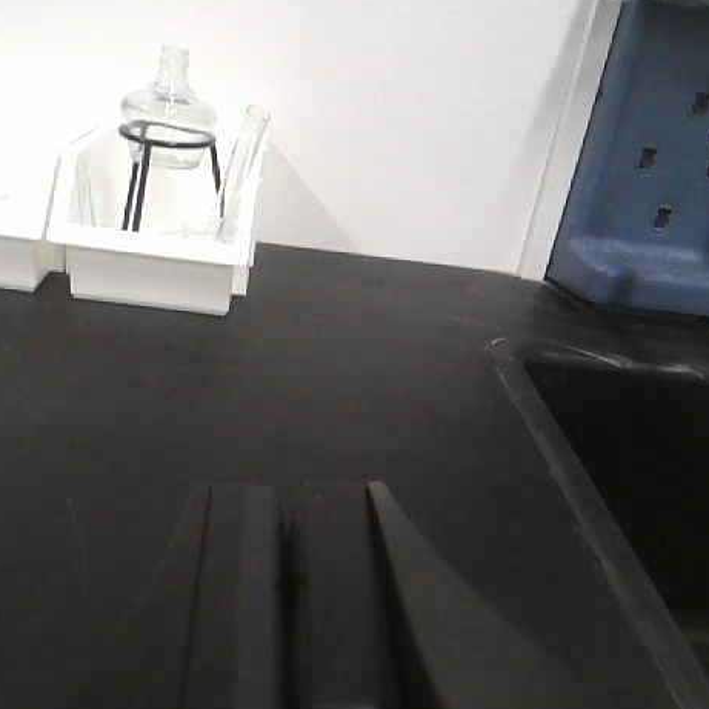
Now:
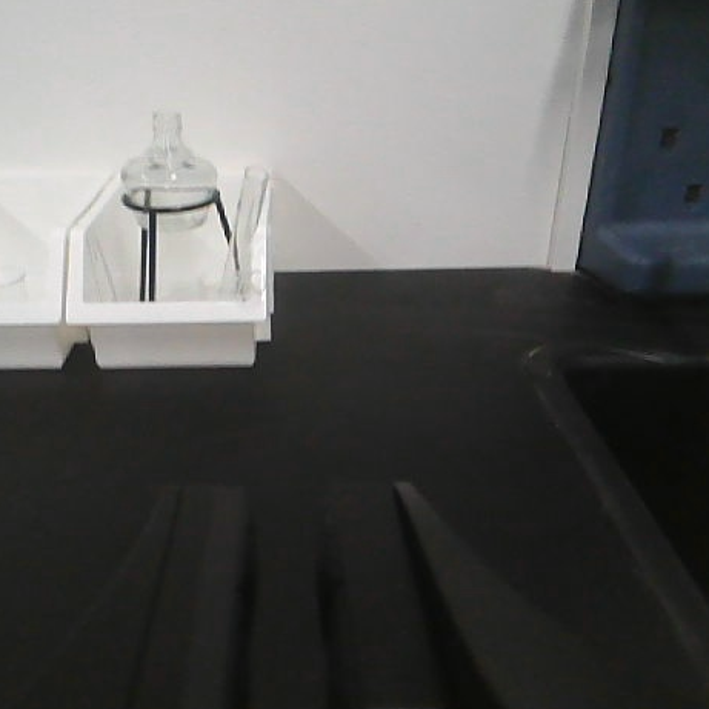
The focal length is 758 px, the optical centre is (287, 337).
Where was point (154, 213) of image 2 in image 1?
[149, 144]
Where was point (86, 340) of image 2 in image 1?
[62, 269]
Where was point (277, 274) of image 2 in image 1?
[258, 239]
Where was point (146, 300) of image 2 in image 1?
[129, 230]
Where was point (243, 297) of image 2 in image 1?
[226, 240]
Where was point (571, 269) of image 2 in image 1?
[539, 279]
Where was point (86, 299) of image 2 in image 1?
[70, 219]
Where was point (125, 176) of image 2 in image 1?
[125, 104]
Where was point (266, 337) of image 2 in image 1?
[242, 291]
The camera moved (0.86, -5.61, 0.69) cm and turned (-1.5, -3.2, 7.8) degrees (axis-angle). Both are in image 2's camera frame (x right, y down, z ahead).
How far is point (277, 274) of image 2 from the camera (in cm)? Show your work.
In image 1: (258, 239)
Lens distortion: small
Without the rotation = (258, 239) rotated by (1.5, 3.2, -7.8) degrees = (286, 221)
Shift in y = 221 − 274 = -53 px
Pixels from centre = 221 − 337 = -116 px
Depth = (focal length × move down − pixels from centre × move ahead) ÷ shift = (758 × (-5.61) − (-116) × 0.69) ÷ (-53) = (-4252.38 − (-80.04)) ÷ (-53) = -4172.34 ÷ (-53) = 78.7 cm
